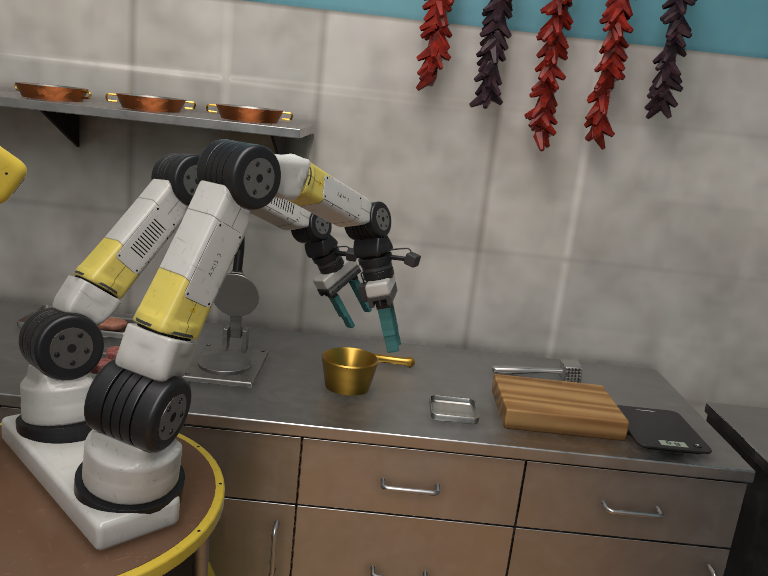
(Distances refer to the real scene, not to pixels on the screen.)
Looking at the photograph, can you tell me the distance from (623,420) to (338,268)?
0.742 metres

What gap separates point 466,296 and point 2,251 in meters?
1.353

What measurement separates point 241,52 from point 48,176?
0.653 m

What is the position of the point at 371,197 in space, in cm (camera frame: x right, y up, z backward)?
(-3.5, 25.5, -202.6)

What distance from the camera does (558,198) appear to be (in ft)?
6.625

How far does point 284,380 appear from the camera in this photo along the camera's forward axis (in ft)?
5.767

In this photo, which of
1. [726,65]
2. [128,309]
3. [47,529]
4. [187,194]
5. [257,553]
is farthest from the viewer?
[128,309]

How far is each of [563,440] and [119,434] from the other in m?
0.962

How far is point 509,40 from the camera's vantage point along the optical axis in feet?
6.282

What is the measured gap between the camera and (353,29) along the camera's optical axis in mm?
1913

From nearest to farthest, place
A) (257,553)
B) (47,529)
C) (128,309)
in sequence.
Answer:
(47,529)
(257,553)
(128,309)

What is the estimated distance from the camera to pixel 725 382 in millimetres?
2152

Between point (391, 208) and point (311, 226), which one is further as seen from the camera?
point (391, 208)

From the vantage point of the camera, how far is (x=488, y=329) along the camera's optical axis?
2120 millimetres

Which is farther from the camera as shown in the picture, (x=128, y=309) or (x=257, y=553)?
(x=128, y=309)

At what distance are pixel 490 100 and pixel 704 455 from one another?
996 millimetres

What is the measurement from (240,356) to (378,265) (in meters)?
0.564

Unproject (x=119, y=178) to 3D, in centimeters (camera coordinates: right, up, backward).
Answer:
(-74.5, 30.8, -202.2)

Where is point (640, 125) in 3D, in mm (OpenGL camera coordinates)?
(702, 445, -1966)

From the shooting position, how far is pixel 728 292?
81.94 inches

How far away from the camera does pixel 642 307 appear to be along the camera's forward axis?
6.878ft

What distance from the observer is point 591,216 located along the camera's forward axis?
2.031 metres

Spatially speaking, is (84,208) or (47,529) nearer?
(47,529)
